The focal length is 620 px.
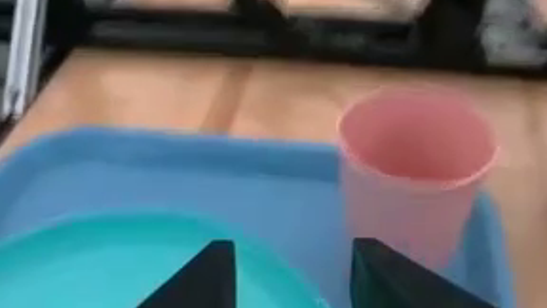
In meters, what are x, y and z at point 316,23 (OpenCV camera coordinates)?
(0.039, -0.120, 0.575)

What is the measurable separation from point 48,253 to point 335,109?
258 mm

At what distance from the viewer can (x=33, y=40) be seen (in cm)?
53.2

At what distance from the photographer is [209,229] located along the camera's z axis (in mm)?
380

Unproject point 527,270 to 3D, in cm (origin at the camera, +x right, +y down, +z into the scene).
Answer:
(15.7, 7.3, 39.1)

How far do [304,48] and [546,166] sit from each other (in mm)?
223

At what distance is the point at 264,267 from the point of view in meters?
0.361

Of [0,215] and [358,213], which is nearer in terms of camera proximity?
[358,213]

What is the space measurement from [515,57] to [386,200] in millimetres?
295

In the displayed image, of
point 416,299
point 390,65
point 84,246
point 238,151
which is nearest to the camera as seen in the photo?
point 416,299

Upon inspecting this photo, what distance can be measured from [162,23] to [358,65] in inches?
7.63

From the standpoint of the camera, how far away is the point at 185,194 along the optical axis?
444mm

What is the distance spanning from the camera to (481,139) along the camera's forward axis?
0.327m

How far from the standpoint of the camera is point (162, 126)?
50.5cm

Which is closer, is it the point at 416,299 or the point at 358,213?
the point at 416,299

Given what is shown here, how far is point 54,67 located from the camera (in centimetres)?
57.7

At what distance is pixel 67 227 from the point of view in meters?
0.379
